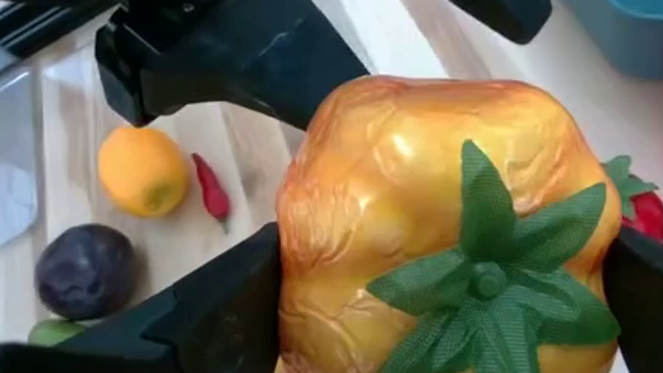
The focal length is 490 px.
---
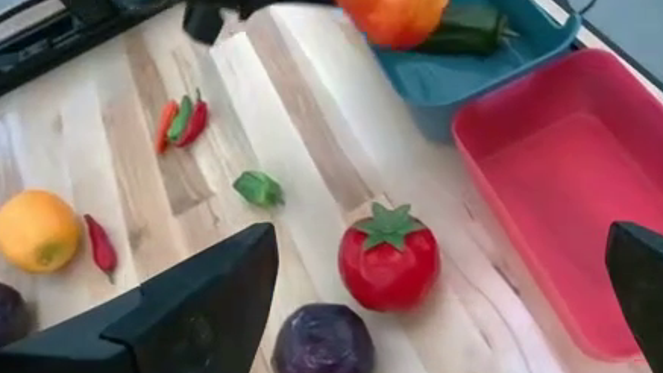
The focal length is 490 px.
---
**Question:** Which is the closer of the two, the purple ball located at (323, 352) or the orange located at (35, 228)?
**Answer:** the purple ball

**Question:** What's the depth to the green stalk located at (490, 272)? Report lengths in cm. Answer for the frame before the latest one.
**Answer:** 8 centimeters

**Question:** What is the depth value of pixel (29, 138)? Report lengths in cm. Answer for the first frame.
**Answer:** 51 centimeters

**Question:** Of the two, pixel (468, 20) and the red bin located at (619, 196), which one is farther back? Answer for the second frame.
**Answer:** pixel (468, 20)

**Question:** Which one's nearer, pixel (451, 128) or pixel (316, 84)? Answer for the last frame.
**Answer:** pixel (451, 128)

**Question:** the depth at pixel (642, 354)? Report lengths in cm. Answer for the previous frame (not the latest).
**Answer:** 8 centimeters

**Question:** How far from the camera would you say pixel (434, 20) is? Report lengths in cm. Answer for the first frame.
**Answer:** 37 centimeters

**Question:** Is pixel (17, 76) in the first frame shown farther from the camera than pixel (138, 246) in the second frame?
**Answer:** yes

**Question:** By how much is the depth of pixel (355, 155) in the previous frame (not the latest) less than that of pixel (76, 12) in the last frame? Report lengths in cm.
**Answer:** 51 centimeters

